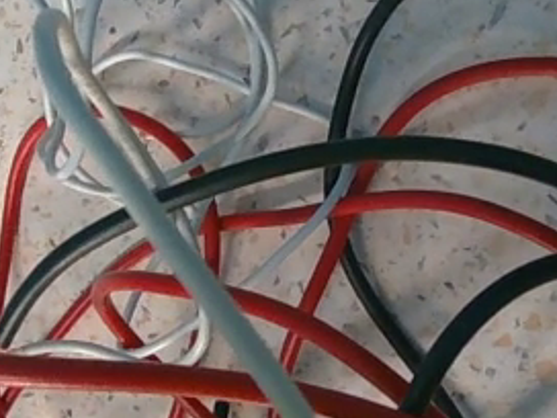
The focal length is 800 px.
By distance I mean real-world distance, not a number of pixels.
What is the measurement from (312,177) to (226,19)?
37 millimetres

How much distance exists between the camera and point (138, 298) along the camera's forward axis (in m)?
0.18

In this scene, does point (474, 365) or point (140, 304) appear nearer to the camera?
point (474, 365)

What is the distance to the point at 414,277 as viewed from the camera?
148mm

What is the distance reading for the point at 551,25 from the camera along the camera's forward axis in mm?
132

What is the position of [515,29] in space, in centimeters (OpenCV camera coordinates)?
(4.1, -3.1, 13.6)

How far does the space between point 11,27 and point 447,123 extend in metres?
0.11

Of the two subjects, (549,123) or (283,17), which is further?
(283,17)

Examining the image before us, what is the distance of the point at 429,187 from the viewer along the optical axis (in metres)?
0.15

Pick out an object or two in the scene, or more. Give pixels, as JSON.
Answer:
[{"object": "white cable", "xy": [150, 205]}]

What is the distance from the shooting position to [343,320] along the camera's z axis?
156 mm

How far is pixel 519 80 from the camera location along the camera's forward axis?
13.6 centimetres

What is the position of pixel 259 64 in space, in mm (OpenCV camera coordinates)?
(-4, -29, 160)

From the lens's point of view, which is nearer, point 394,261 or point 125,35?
point 394,261

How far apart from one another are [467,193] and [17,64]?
0.364 ft

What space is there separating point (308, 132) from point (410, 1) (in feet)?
0.10

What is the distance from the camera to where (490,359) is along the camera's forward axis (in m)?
0.14

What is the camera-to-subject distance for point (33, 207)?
0.19 meters
